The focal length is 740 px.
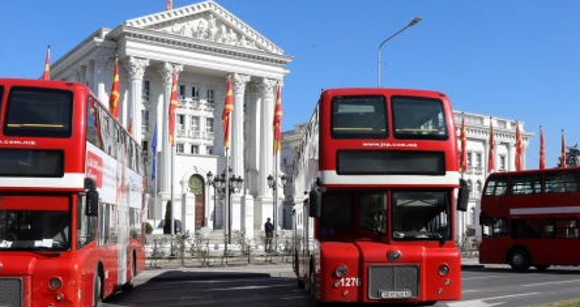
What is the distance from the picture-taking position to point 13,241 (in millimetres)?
11898

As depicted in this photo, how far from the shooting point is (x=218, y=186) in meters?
50.7

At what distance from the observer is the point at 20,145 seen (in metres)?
11.9

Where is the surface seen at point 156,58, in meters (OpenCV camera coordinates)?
(-11.97, -8.55, 68.15)

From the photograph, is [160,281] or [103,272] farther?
[160,281]

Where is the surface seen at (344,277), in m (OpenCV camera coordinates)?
(0.93, 2.14, 12.70)

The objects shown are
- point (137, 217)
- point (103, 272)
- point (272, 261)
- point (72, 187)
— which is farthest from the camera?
point (272, 261)

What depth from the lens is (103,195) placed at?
1385 cm

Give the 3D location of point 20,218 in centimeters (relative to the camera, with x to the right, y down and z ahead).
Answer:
(-423, 103, 1199)

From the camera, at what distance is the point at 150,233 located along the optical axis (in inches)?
2201

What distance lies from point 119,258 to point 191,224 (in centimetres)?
4976

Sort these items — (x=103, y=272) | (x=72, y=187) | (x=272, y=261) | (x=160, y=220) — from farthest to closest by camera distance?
(x=160, y=220) > (x=272, y=261) > (x=103, y=272) > (x=72, y=187)

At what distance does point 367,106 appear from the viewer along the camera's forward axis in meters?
13.3

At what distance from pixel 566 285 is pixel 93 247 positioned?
42.7 ft

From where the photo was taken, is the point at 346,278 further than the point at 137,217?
No

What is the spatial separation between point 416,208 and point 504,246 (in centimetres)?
1621

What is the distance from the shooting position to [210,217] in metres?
72.4

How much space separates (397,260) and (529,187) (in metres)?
16.0

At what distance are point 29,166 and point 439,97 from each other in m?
7.08

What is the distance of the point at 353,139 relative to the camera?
1316 cm

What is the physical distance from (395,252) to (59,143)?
5.79 m

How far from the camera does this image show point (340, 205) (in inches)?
533
